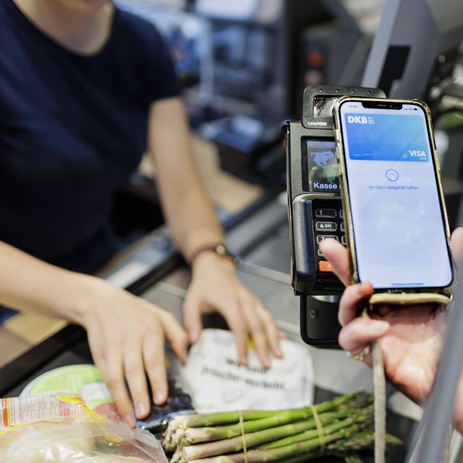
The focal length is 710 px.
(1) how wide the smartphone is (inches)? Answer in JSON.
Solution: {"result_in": 2.9}
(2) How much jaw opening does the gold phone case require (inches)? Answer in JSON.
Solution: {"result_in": 2.9}
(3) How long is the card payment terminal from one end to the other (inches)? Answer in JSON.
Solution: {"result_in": 8.0}
